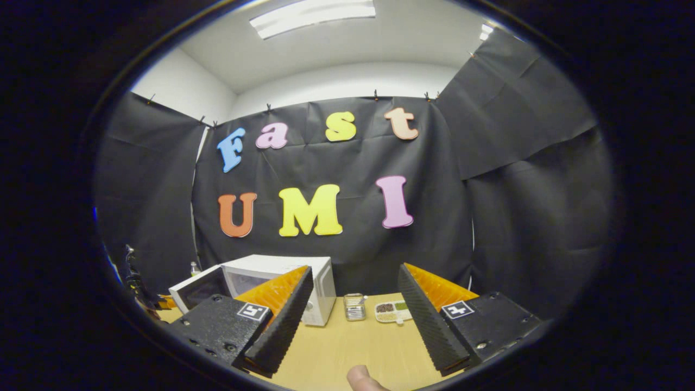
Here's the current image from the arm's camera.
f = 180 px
> Give me the depth of the shallow divided food tray near (393,311).
Looks like 54.0 cm.
> depth of the spot at (261,142)
100.5 cm.
> Relative to the spot at (448,285), how far back does the spot at (414,130) sit?
85.8 cm farther.
> How far off is the spot at (322,133) from whoever took this picture?
99.3 cm from the camera.
> the depth at the spot at (322,252)?
I'd say 89.7 cm.
> What's the distance from my viewpoint to the spot at (335,142)?
Estimated at 98.1 cm.
